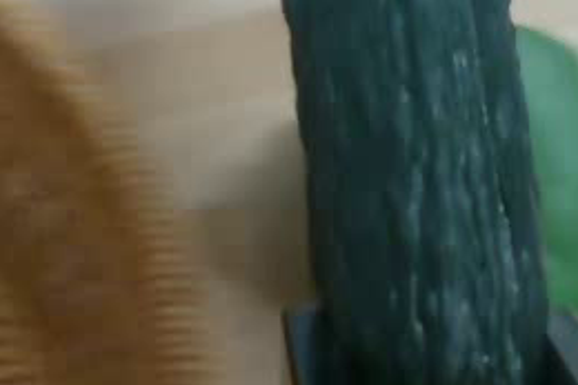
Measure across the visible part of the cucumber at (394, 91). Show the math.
Actual span: about 2.7 cm
Edge pixels: (298, 103), (519, 77)
Span in the image = sqrt((519 - 298)^2 + (103 - 77)^2) = 223 px
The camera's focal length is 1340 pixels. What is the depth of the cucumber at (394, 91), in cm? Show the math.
Distance = focal length * actual span / span in the image = 1340 * 2.7 / 223 = 16.2 cm
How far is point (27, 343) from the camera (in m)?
0.33
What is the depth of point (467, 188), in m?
0.16
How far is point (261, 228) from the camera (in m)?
0.34
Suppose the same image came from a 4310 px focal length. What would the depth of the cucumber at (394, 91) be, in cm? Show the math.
Distance = focal length * actual span / span in the image = 4310 * 2.7 / 223 = 52.2 cm
